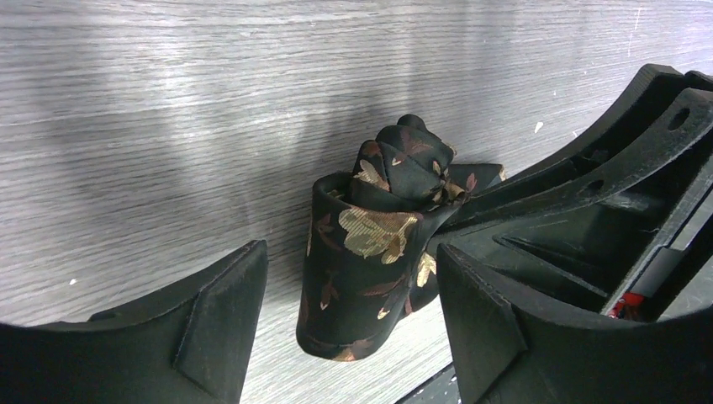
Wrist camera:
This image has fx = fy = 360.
If you measured from the camera, would the spot at (37,276) or the spot at (521,306) be closer?
[A] the spot at (521,306)
[B] the spot at (37,276)
[A]
Find the depth of the spot at (655,304).
[A] 21.1 cm
[B] 14.3 cm
[B]
Estimate the distance from the camera to the spot at (203,363).
[A] 18.7 cm
[B] 8.5 cm
[B]
What is the depth value of the spot at (399,135)?
[A] 27.9 cm
[B] 15.1 cm
[B]
How far into the scene is the spot at (142,92), counting from the camera?
[A] 2.6 cm
[B] 1.2 cm
[C] 5.5 cm
[D] 11.8 cm
[D]
